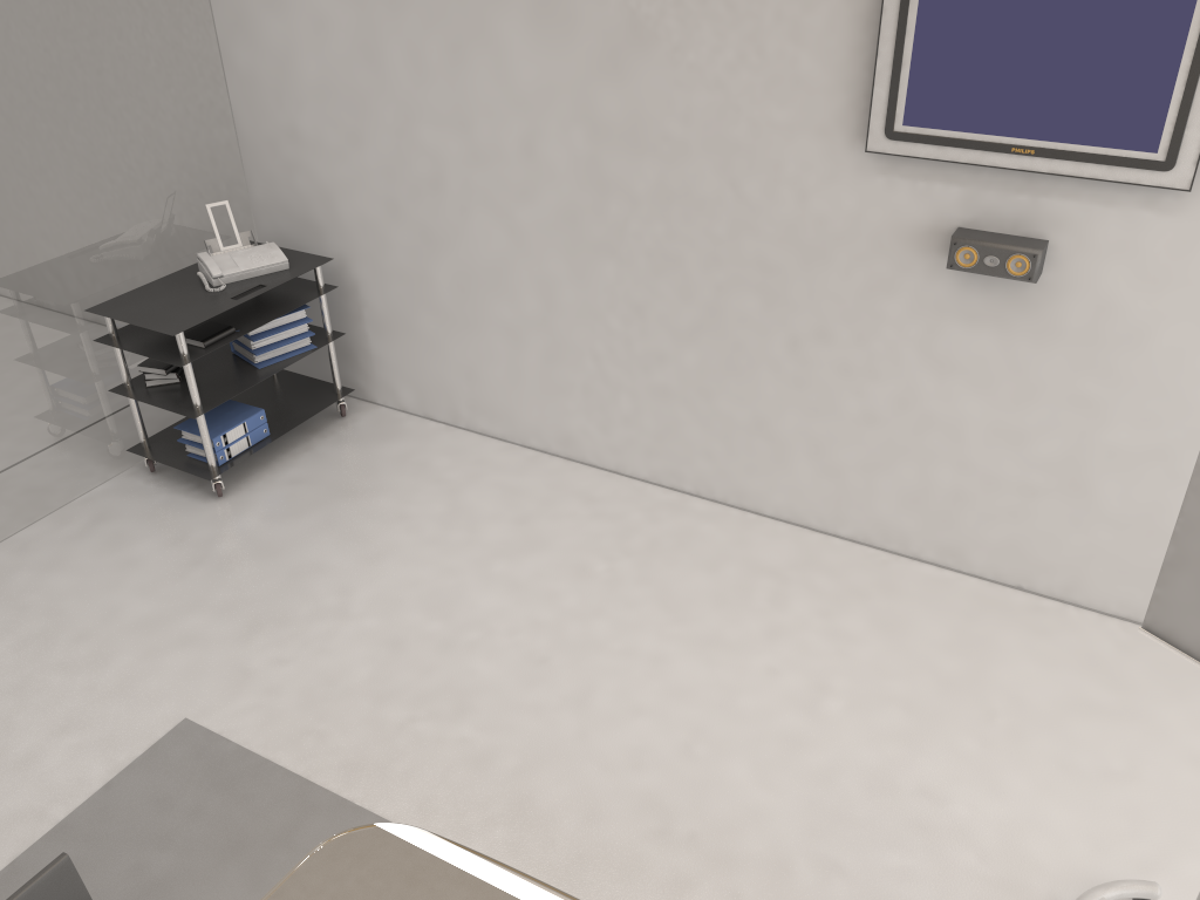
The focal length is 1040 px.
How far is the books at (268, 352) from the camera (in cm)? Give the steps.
Endpoints: (232, 352), (311, 343)
Physical size ≈ 39.0 cm
Size in pixels = √((311 - 232)² + (352 - 343)²) = 80 px
Depth = focal length · physical size / size in pixels = 1040 · 39.0 / 80 = 507.0 cm
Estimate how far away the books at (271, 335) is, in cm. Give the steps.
Endpoints: (234, 343), (311, 321)
Physical size ≈ 38.8 cm
Size in pixels = √((311 - 234)² + (343 - 321)²) = 80 px
Depth = focal length · physical size / size in pixels = 1040 · 38.8 / 80 = 504.4 cm
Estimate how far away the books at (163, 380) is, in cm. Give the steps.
Endpoints: (144, 380), (179, 380)
Physical size ≈ 16.4 cm
Size in pixels = 179 - 144 = 35 px
Depth = focal length · physical size / size in pixels = 1040 · 16.4 / 35 = 487.3 cm
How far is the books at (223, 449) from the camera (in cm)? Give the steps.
Endpoints: (178, 441), (270, 434)
Physical size ≈ 44.0 cm
Size in pixels = √((270 - 178)² + (441 - 434)²) = 92 px
Depth = focal length · physical size / size in pixels = 1040 · 44.0 / 92 = 497.4 cm
